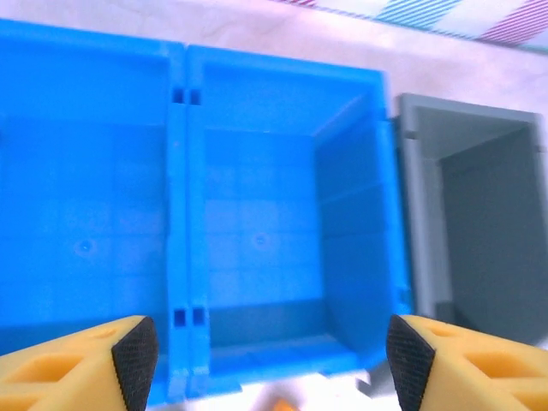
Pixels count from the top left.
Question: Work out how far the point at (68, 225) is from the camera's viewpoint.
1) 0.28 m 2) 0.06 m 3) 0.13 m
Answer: 1

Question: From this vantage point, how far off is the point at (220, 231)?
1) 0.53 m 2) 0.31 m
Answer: 2

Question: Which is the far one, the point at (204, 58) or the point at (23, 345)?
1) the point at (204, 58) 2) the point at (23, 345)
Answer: 2

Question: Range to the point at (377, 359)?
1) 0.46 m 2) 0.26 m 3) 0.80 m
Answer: 2

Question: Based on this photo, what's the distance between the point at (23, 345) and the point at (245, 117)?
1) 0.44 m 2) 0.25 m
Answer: 2

